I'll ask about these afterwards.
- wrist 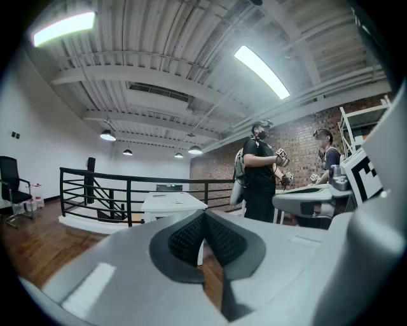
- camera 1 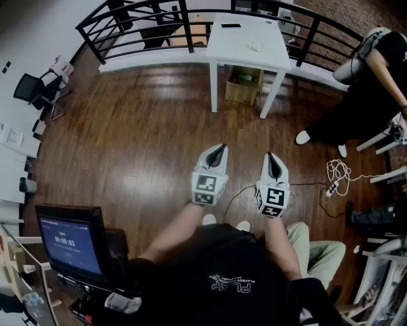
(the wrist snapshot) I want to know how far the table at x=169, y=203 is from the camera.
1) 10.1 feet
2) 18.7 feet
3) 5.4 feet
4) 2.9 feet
4)

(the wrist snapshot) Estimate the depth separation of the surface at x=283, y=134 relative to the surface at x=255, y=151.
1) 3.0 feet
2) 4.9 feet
1)

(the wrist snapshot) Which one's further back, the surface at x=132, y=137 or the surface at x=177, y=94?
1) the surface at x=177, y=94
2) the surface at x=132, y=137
2)

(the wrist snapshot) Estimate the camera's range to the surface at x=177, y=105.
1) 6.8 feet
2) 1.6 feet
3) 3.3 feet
1)

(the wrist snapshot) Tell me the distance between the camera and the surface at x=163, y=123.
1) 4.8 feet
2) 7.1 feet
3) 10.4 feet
3)

